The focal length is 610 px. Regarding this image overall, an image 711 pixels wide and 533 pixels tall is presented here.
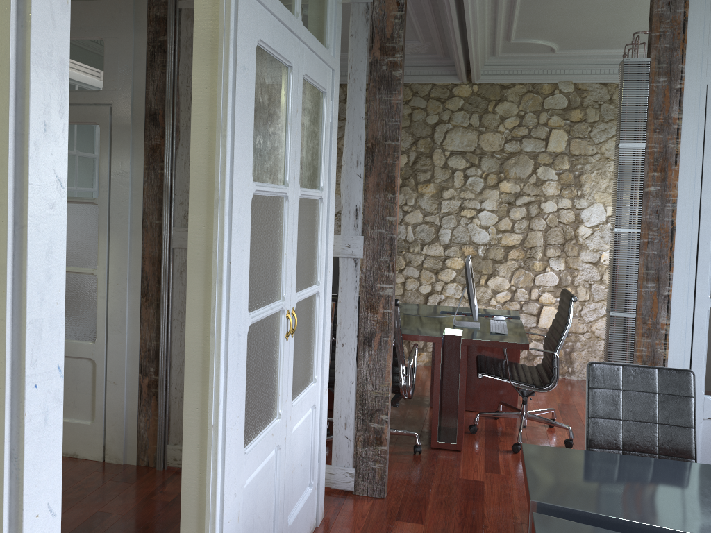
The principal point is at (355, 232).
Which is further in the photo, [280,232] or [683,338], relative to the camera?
[683,338]

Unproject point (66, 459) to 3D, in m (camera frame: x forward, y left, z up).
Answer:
(3.62, 1.70, -1.34)

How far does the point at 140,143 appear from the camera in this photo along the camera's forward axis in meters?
3.50

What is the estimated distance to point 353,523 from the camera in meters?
3.01

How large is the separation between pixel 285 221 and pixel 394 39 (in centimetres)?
137

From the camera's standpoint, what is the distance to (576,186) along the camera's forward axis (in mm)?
5746

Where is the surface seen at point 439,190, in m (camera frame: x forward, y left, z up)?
(6.02, -0.83, 0.41)

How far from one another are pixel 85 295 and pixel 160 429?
89 centimetres

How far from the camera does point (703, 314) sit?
9.33 ft

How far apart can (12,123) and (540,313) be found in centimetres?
547

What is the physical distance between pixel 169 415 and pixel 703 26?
341cm

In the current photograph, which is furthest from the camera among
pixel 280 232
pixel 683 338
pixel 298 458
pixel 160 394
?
pixel 160 394

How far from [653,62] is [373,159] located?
1.40 metres

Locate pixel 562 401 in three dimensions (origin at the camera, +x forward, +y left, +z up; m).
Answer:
(5.10, -1.71, -1.41)

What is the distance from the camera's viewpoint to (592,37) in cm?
502

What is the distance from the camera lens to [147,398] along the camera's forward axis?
3543 millimetres

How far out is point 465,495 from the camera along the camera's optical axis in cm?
335

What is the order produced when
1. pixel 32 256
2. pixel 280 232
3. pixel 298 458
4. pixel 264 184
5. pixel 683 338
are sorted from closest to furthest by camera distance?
pixel 32 256
pixel 264 184
pixel 280 232
pixel 298 458
pixel 683 338

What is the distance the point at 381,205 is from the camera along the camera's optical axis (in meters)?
3.22

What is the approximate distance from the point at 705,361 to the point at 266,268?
83.0 inches

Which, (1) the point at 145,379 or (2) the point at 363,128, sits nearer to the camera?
(2) the point at 363,128

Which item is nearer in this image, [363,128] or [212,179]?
[212,179]

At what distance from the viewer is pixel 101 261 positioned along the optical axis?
3559 mm
